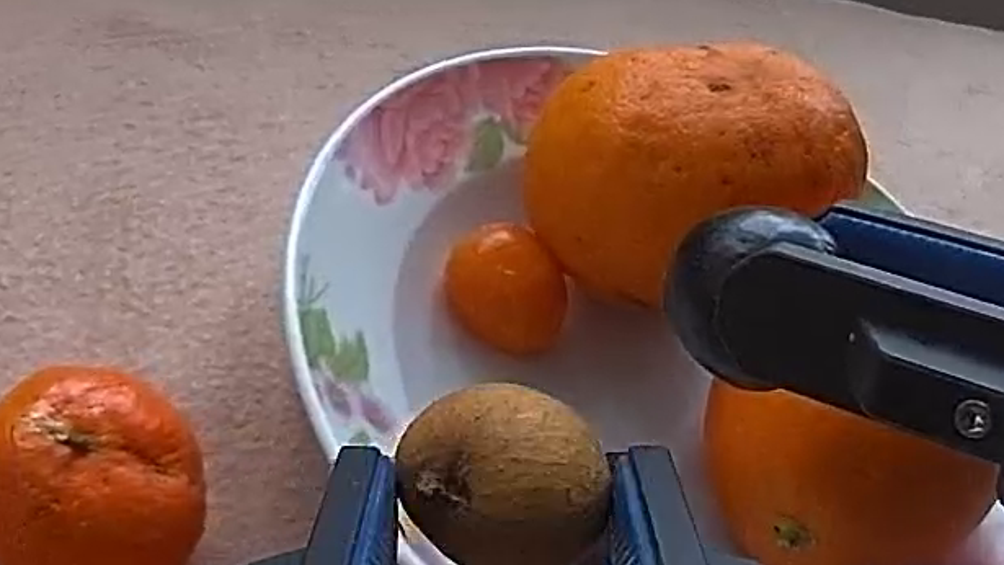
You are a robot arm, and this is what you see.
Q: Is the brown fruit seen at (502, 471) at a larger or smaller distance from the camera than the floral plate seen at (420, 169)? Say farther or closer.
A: closer
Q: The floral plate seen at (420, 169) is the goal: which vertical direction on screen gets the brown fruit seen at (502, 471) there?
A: up
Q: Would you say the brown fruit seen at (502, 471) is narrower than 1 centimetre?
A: no
